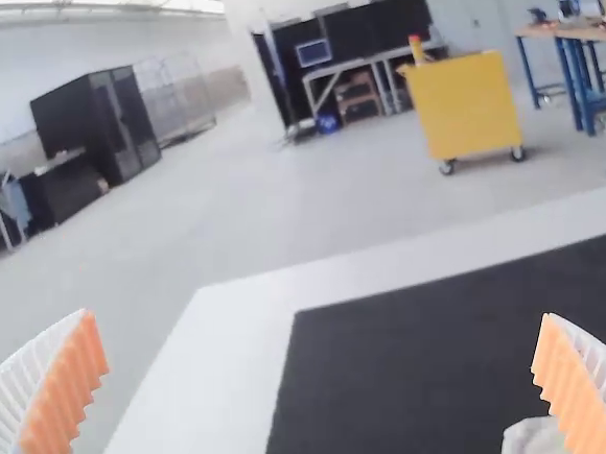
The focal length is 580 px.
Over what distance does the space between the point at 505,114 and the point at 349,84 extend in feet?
11.920

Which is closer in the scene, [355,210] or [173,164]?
[355,210]

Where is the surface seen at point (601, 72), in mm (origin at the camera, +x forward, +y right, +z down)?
(4682, 2850, -1502)

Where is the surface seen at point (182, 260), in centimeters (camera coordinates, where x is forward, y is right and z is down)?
(393.0, -83.8, 23.0)

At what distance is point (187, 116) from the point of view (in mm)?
8772

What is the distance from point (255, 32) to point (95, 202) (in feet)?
10.131

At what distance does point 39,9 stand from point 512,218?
7150mm

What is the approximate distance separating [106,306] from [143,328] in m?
0.648

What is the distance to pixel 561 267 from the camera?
31.03 inches

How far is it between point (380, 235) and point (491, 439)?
2.777 meters

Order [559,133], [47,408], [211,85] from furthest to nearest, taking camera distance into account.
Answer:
[211,85], [559,133], [47,408]

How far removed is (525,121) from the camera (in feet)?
15.890

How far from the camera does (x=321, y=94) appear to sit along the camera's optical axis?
23.631 feet

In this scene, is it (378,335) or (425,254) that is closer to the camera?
(378,335)

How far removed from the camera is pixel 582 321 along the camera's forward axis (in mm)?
644

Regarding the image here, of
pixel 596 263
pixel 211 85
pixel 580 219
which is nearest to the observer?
pixel 596 263

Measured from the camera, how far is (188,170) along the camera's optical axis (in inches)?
282.28

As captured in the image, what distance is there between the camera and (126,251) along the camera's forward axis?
14.989 feet

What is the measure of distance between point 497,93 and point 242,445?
3.486 m

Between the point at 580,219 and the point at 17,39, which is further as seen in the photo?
the point at 17,39

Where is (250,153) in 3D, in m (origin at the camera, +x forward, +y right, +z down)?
(6.996, -0.646, -0.892)

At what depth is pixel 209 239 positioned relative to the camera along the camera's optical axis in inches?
164.95

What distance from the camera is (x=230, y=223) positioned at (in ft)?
14.465
